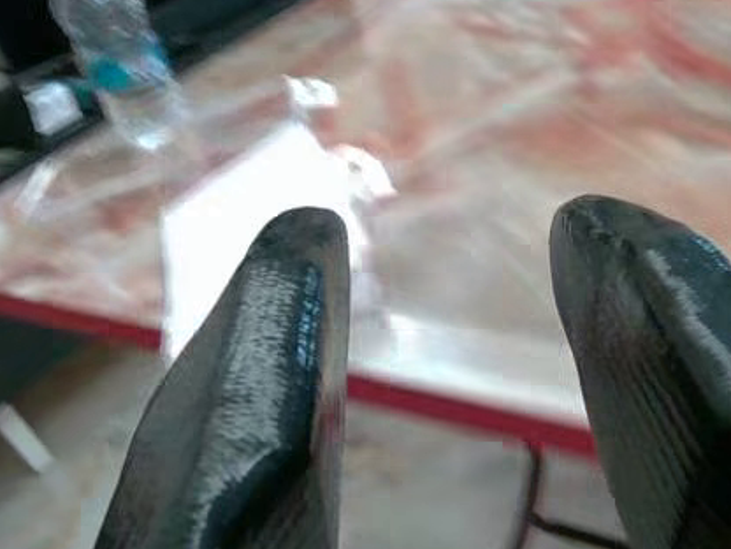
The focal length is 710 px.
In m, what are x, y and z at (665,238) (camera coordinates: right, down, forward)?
(0.031, -0.004, 0.073)

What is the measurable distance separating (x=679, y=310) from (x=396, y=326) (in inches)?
8.43

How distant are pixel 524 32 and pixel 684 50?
159mm

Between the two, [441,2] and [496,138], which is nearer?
[496,138]

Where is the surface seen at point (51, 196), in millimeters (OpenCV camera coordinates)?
(-278, -69, 639)

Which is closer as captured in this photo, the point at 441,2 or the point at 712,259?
the point at 712,259

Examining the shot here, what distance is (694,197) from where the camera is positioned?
10.90 inches

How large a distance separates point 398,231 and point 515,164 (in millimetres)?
72

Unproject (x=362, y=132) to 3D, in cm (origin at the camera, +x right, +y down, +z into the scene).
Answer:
(-0.2, -9.4, 47.5)

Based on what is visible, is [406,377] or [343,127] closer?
[406,377]

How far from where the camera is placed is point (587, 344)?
0.082 m

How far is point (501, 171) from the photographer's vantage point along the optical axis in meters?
0.356

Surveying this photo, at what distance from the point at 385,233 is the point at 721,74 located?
194mm

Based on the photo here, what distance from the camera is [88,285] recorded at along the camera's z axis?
1.378 feet

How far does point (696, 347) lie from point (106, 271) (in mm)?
410

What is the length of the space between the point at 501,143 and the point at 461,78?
13.6cm

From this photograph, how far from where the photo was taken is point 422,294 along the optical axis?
28.8 cm

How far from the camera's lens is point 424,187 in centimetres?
37.1

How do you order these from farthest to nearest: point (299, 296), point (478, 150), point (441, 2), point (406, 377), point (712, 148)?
point (441, 2)
point (478, 150)
point (712, 148)
point (406, 377)
point (299, 296)

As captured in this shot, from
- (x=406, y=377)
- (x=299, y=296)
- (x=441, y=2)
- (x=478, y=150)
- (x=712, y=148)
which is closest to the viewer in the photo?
(x=299, y=296)

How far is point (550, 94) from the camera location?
422 mm

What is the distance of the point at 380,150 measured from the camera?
439 millimetres

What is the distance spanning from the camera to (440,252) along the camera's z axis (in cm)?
31.0
